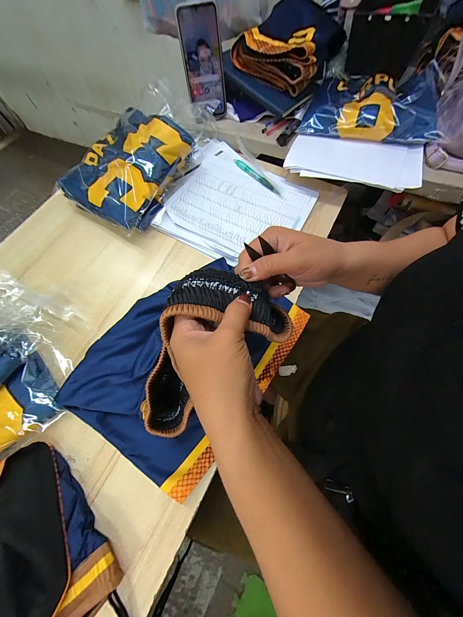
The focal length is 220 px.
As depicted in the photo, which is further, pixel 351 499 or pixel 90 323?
pixel 90 323

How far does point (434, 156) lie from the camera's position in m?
0.413

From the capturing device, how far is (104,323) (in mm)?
399

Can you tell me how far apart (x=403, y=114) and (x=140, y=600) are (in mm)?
869

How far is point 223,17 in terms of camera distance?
50.8cm

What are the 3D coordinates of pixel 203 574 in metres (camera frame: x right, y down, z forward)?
(-0.097, 0.904, 0.749)

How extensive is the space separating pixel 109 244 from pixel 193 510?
1.603 ft

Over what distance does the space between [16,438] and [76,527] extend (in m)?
0.145

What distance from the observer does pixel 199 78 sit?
1.563 feet

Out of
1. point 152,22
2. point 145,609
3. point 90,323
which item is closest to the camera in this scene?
point 145,609

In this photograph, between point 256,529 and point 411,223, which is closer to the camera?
point 256,529

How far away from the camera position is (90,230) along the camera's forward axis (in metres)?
0.481

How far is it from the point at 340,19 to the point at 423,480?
916 millimetres

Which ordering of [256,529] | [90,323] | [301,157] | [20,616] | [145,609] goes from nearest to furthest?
[256,529]
[20,616]
[145,609]
[90,323]
[301,157]

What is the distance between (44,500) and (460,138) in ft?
2.806

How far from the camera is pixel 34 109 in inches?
69.32

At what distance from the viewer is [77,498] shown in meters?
0.298

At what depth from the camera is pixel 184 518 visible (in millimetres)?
296

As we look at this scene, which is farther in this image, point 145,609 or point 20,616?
point 145,609

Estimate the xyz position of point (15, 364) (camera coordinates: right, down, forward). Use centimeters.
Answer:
(-33.2, 8.6, 34.0)

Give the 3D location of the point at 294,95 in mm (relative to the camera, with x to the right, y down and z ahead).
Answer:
(139, -471, 486)

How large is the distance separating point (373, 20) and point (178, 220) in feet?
1.850

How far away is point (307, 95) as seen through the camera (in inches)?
20.07
